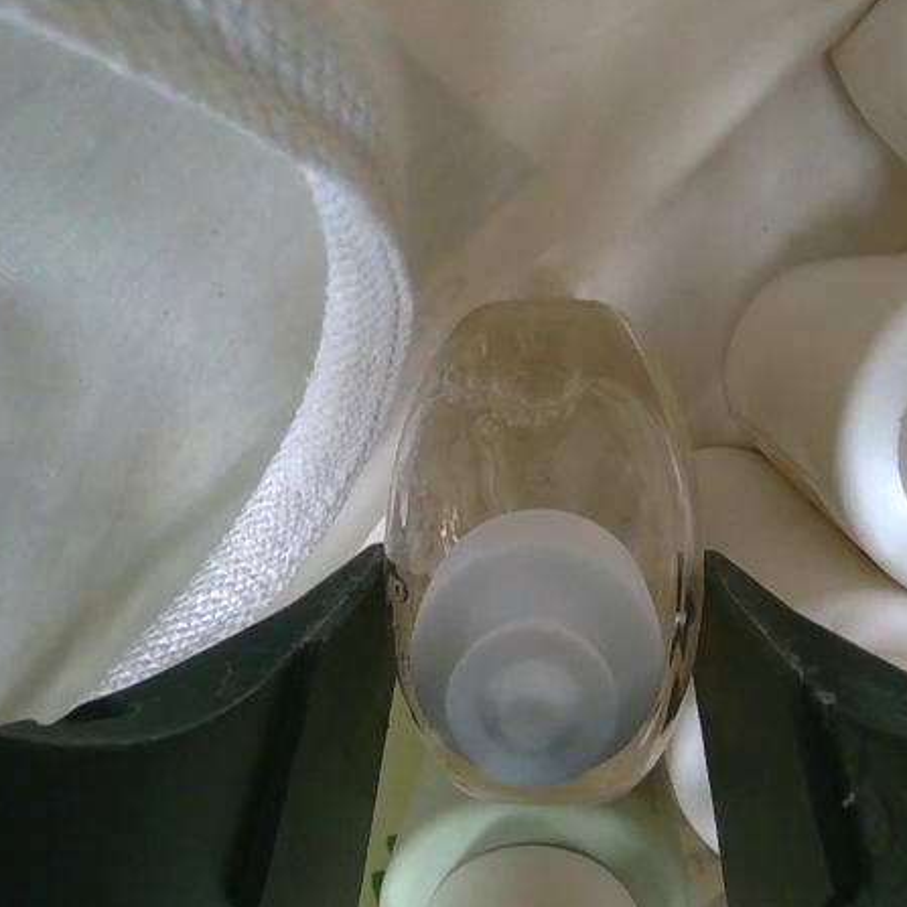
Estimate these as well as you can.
Taken left-right from the claw, the yellow-green bottle is located 0.3 centimeters to the left.
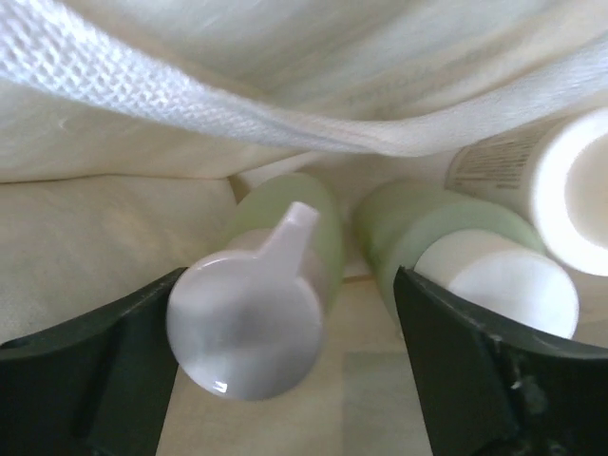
Taken left-right from the claw, the cream bottle near 560,175 is located 9.6 centimeters to the right.
